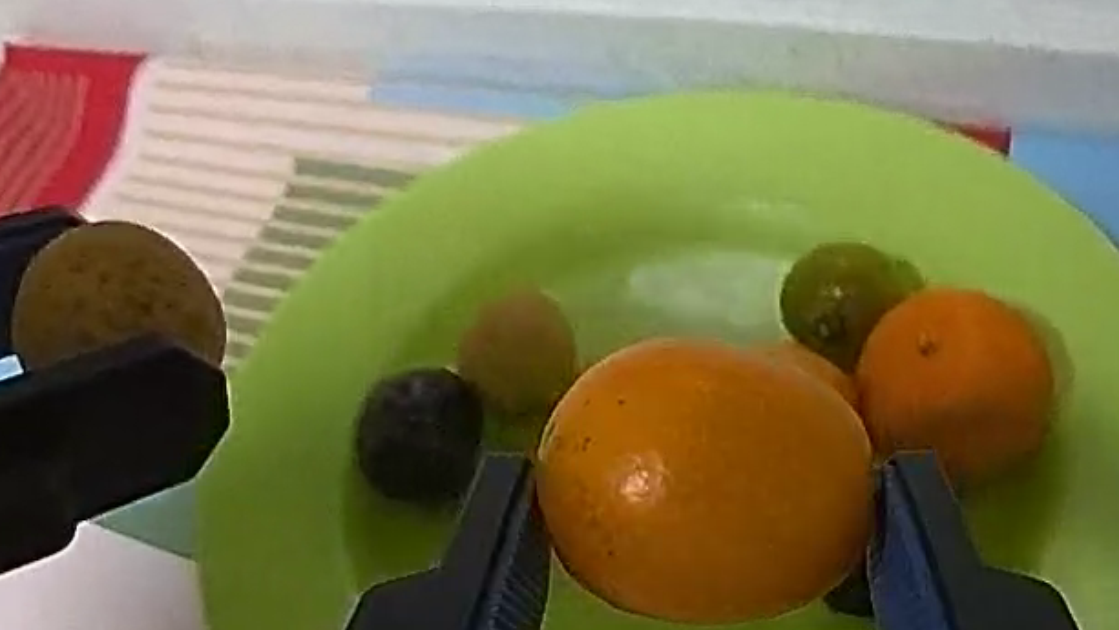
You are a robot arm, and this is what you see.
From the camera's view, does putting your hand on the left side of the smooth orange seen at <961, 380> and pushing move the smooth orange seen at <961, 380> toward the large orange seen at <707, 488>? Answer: no
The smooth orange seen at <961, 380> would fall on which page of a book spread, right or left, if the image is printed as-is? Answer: right
